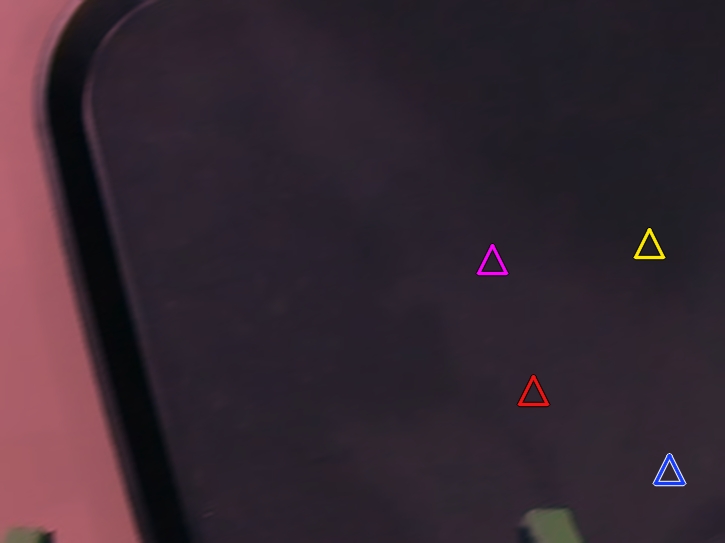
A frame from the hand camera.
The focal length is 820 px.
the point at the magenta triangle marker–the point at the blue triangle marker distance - 4 inches
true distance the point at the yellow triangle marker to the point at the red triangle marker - 3 inches
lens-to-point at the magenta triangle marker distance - 10 inches
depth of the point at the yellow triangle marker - 11 inches
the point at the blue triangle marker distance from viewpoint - 10 inches
